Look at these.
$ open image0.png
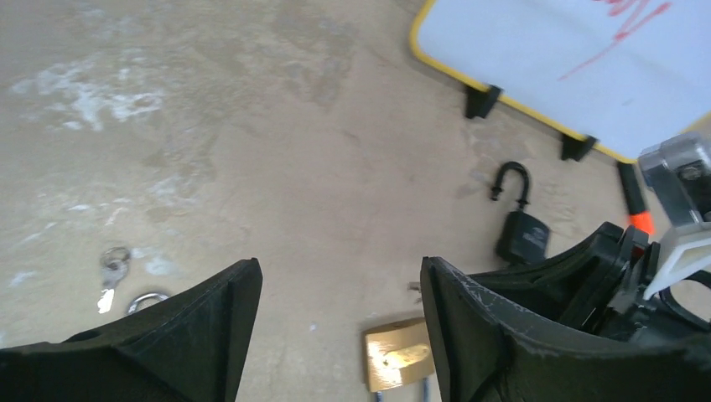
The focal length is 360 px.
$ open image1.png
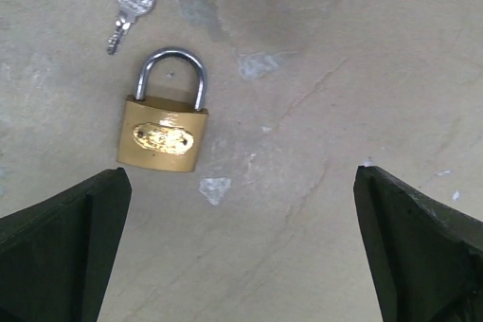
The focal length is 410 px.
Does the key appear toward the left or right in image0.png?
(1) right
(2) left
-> 2
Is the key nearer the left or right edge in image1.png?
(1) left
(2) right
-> 1
